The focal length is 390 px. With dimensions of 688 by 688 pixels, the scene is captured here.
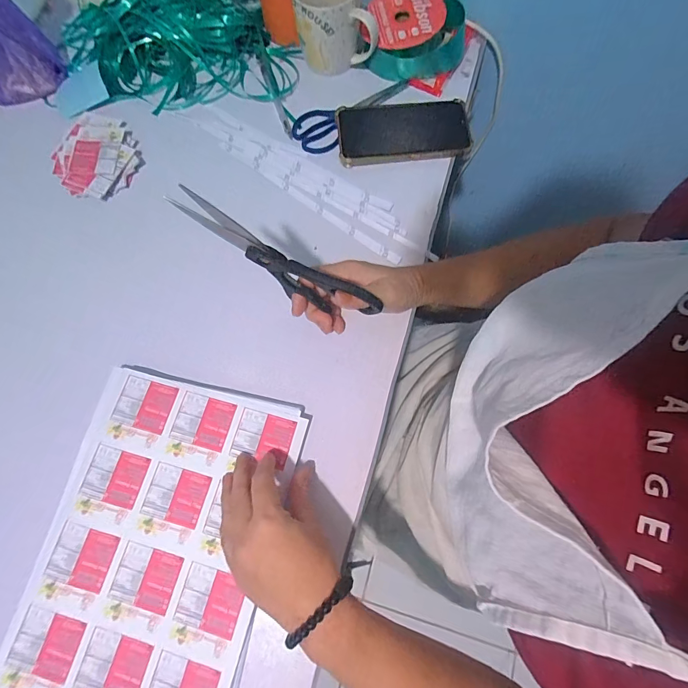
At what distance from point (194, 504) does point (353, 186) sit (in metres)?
0.402

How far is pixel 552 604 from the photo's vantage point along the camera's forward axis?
19.4 cm

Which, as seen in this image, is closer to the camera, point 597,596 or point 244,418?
point 597,596

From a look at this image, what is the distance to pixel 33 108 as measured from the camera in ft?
1.809

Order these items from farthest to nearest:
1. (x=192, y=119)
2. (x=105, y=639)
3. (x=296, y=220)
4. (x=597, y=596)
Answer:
1. (x=192, y=119)
2. (x=296, y=220)
3. (x=105, y=639)
4. (x=597, y=596)

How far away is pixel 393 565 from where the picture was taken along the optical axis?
586mm

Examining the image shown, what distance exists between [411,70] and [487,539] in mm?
566

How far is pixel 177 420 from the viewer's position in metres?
0.403

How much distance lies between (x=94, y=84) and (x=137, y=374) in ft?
1.417

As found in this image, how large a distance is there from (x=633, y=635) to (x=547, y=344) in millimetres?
152

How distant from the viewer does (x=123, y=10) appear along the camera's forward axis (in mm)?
536

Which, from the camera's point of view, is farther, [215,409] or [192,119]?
[192,119]

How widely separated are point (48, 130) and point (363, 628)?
0.709m

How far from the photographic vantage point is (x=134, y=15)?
528 mm

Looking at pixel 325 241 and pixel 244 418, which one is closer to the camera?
pixel 244 418

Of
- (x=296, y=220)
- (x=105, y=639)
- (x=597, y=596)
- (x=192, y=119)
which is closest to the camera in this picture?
(x=597, y=596)

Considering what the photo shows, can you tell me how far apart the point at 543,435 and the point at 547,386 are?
0.044 metres

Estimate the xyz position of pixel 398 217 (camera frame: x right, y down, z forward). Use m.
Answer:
(0.066, -0.153, 0.471)

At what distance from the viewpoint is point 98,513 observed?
1.239ft

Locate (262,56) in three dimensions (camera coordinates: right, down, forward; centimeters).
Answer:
(-11.5, -40.6, 54.9)

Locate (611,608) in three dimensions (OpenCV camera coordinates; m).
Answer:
(0.121, 0.120, 0.176)

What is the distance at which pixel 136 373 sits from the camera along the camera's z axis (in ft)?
1.365

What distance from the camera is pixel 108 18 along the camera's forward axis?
0.537 metres
